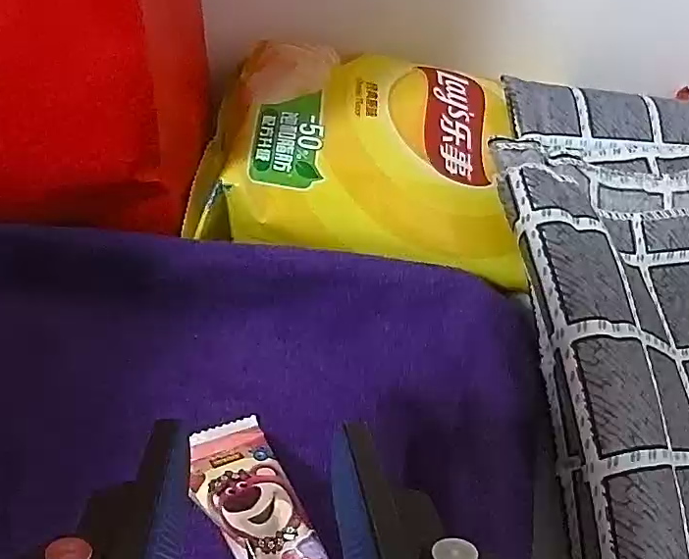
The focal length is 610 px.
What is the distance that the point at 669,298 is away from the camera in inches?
8.98

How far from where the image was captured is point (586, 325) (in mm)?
179

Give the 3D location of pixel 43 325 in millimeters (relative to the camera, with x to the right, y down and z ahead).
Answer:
(-117, 18, 215)

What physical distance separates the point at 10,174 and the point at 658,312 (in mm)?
254

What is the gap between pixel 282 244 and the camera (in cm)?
23.0

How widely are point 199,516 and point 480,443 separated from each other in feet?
0.308

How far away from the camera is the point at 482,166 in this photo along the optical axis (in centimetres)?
25.1

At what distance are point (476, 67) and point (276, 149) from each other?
0.131 metres

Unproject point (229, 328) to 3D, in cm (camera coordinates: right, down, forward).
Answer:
(-4.3, 1.8, 22.2)

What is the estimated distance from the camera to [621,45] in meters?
0.286

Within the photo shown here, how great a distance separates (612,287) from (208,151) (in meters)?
0.170

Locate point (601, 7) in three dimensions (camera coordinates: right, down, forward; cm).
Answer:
(13.6, -13.7, 26.8)

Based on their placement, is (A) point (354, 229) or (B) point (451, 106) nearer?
(A) point (354, 229)

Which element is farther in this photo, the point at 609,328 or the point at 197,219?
the point at 197,219

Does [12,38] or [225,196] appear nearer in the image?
[12,38]

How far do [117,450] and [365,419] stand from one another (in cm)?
8.7

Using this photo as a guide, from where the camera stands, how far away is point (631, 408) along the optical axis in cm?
16.7

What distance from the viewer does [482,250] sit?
0.239m

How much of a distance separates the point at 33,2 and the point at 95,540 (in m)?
0.139

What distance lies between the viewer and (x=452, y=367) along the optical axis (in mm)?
203

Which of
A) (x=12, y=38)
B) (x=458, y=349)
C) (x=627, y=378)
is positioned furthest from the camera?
(x=458, y=349)

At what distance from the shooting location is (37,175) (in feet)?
0.627

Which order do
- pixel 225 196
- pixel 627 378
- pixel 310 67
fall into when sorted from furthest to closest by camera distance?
pixel 310 67 > pixel 225 196 > pixel 627 378
